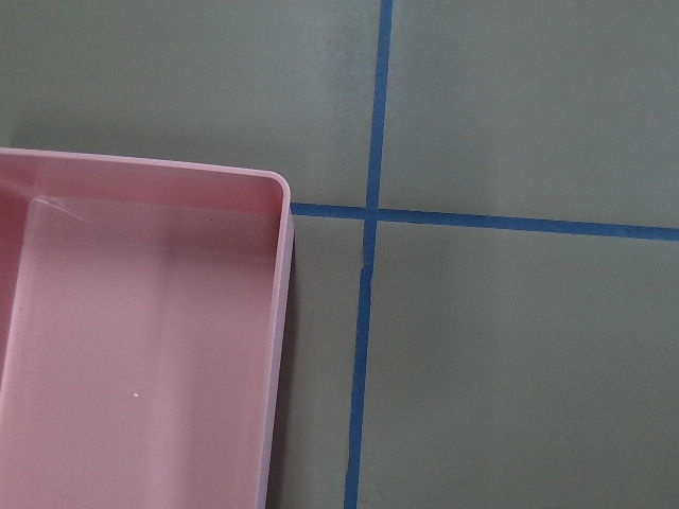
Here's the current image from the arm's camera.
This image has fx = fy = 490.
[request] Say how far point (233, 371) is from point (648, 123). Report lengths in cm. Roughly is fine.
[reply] 40 cm.
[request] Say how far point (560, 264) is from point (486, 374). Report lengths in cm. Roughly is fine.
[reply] 11 cm.
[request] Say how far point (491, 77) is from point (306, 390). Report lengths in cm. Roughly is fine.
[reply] 31 cm.
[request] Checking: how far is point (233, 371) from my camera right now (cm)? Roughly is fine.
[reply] 40 cm.
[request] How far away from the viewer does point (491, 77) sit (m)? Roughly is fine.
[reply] 0.42 m.
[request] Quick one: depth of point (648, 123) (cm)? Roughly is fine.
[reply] 42 cm.
